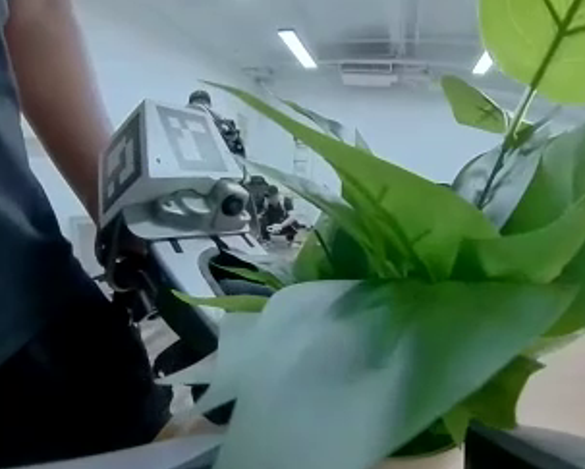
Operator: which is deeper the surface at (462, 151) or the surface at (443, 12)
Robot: the surface at (462, 151)
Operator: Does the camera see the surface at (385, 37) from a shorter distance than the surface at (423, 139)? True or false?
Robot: true
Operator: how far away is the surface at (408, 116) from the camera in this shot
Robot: 5.0 m
